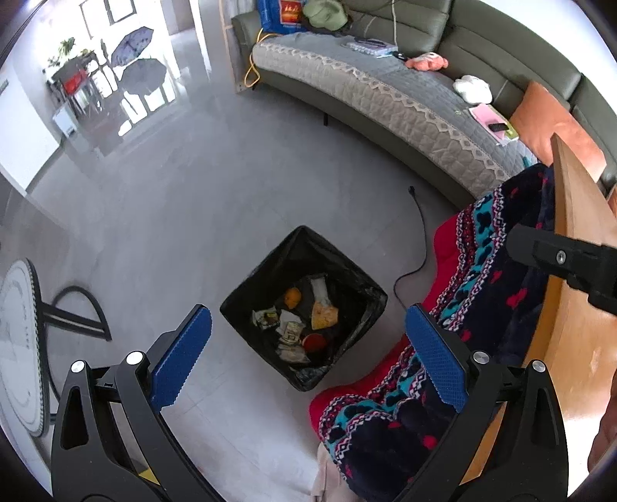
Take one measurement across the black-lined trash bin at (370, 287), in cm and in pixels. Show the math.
Real span ≈ 32.7 cm
Opposite edges: (259, 264), (349, 349)
Span in the image = √((349 - 259)² + (349 - 264)²) = 124 px
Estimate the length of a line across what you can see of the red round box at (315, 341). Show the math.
Real span ≈ 7.3 cm
Opposite edges: (303, 348), (324, 337)
Span in the image = √((324 - 303)² + (348 - 337)²) = 24 px
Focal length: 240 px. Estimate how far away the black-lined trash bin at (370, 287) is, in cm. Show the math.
Distance = focal length × real span / span in the image = 240 × 32.7 / 124 = 63.3 cm
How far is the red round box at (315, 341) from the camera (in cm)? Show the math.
Distance = focal length × real span / span in the image = 240 × 7.3 / 24 = 73.0 cm
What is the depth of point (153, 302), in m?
0.798
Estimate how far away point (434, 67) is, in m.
0.784
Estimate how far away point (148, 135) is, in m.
1.249
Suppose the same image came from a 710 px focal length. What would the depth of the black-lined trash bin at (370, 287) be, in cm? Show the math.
Distance = focal length × real span / span in the image = 710 × 32.7 / 124 = 187.2 cm
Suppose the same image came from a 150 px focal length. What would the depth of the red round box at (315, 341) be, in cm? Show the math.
Distance = focal length × real span / span in the image = 150 × 7.3 / 24 = 45.6 cm
